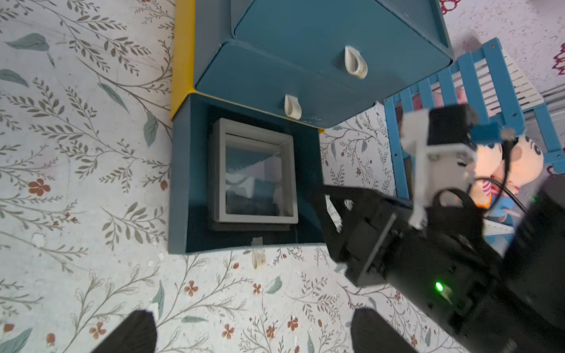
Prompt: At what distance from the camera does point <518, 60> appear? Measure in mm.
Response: roughly 570 mm

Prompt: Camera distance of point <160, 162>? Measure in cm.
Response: roughly 28.3 cm

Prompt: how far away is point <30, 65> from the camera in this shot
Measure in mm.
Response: roughly 228 mm

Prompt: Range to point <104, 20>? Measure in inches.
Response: roughly 11.0 in

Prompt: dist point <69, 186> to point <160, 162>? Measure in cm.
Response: roughly 8.5 cm

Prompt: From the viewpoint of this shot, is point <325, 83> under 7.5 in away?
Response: no

